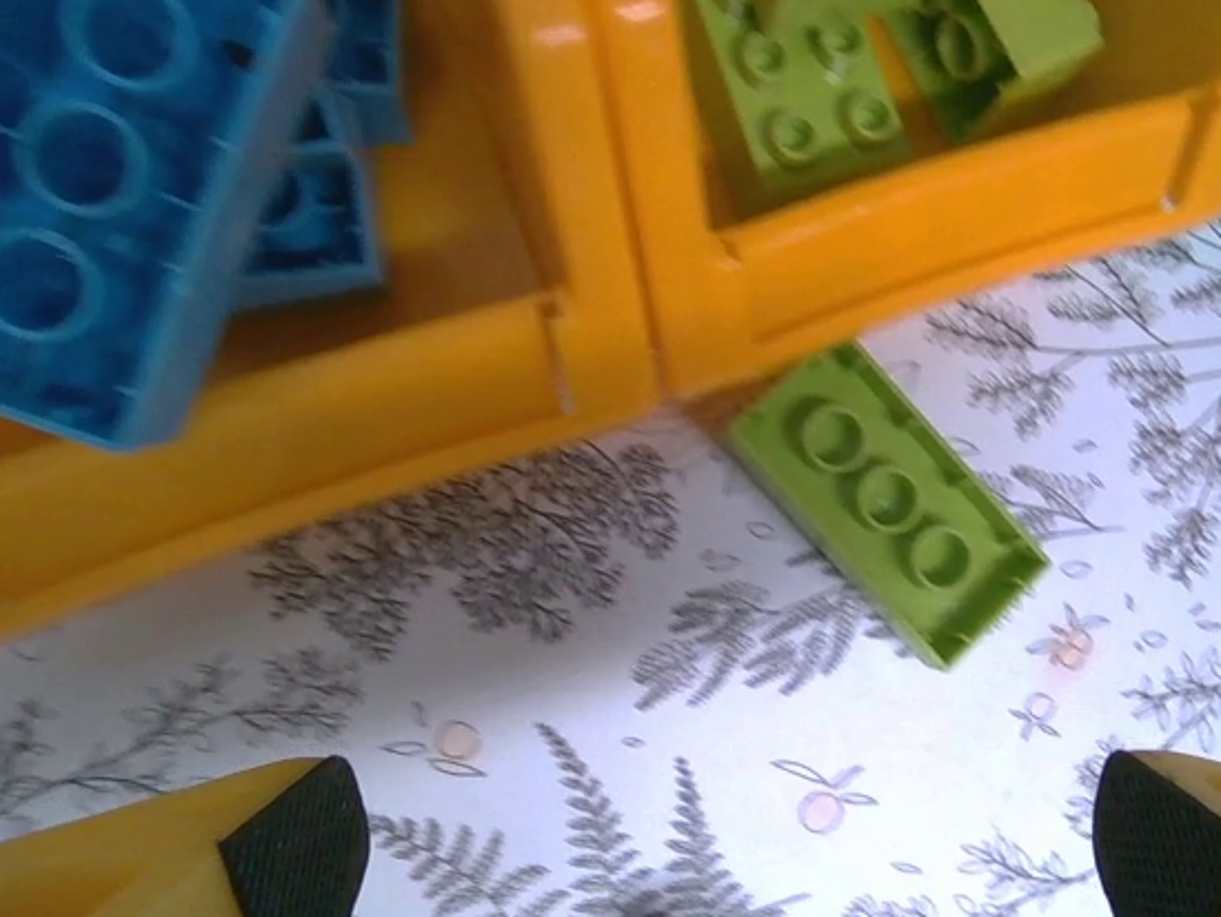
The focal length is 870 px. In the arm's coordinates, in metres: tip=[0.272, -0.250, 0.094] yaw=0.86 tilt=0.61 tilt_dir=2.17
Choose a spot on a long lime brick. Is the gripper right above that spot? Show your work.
Long lime brick: at (882, 496)
Where the gripper would land: (655, 708)
Offset right in the image ≈ 0.045 m
Offset up in the image ≈ 0.041 m
Image right, in the arm's axes = (cos(yaw), sin(yaw)) = (cos(0.86), sin(0.86)) = (0.652, 0.758)
Image up, in the arm's axes = (-sin(yaw), cos(yaw)) = (-0.758, 0.652)
Move = offset right × image right + offset up × image up = 0.045 × (0.652, 0.758) + 0.041 × (-0.758, 0.652) = (-0.002, 0.061) m
Goal = tip + move = (0.272, -0.250) + (-0.002, 0.061) = (0.270, -0.189) m
Length of the move = √((-0.002)² + 0.061²) = 0.061 m
Lined up (within 0.02 m)? 0.061 ≥ 0.02, so no
